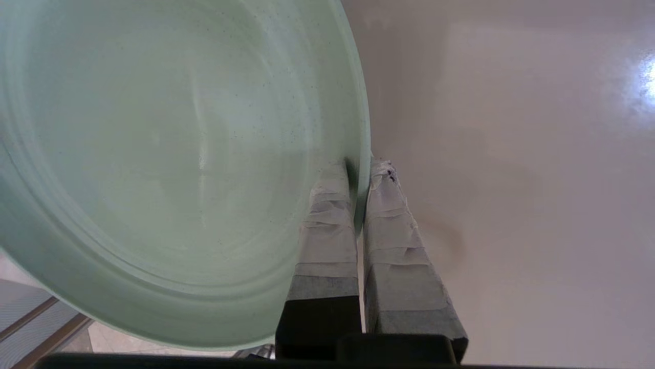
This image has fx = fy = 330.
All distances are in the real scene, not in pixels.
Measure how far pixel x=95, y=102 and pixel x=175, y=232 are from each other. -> 3.6in.
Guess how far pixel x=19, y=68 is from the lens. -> 6.8in.
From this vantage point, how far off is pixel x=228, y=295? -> 8.0in.
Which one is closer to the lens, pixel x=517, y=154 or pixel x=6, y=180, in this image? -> Pixel x=517, y=154.
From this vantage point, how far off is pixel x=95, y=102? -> 7.5in.
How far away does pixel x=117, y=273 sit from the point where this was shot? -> 8.1in.
